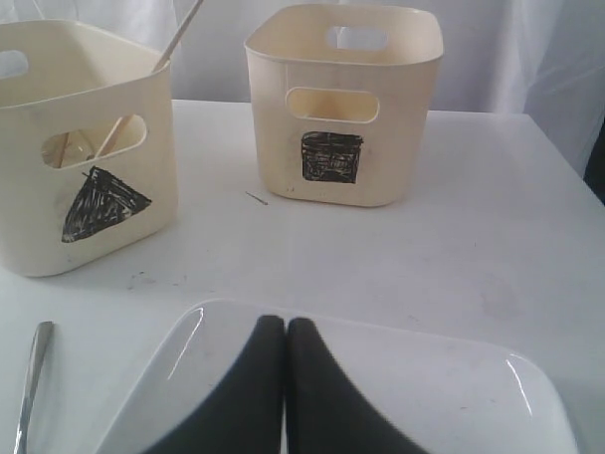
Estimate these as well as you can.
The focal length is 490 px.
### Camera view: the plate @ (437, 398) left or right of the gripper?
From what I can see, right.

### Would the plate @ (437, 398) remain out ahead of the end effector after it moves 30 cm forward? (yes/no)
No

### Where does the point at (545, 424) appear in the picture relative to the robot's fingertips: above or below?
The point at (545, 424) appears below the robot's fingertips in the picture.

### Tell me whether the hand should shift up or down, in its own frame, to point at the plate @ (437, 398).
It's down in the gripper's frame.

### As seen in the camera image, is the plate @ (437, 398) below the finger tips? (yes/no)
Yes.

